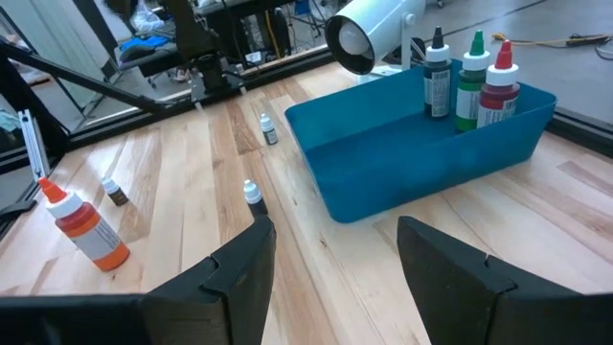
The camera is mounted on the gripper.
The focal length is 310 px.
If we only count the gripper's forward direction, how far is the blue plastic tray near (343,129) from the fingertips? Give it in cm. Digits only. 35.4
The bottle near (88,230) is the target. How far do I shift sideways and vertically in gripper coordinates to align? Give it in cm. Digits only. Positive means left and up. [+23.6, -10.9]
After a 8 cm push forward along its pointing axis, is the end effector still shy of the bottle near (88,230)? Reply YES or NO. YES
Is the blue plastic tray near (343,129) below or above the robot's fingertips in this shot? above
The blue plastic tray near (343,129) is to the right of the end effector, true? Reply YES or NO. YES
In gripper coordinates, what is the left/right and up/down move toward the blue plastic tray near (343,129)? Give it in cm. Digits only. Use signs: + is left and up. [-4.1, -4.3]
